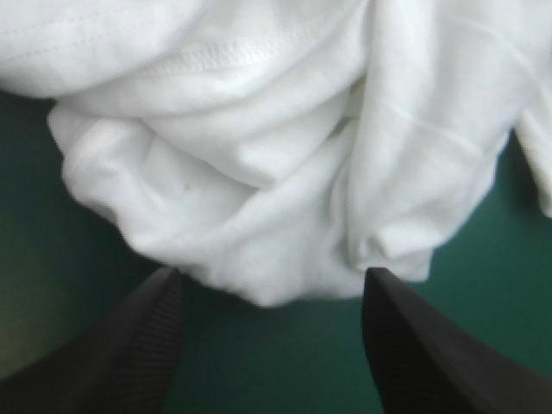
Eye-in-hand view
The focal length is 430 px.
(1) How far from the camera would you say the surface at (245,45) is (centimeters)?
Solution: 13.0
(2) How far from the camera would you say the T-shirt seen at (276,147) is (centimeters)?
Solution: 14.5
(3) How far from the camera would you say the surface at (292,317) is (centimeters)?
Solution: 16.4
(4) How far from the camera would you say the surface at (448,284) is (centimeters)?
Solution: 18.2
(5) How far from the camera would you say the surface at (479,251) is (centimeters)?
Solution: 18.6
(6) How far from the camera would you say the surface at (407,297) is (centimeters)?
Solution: 9.8
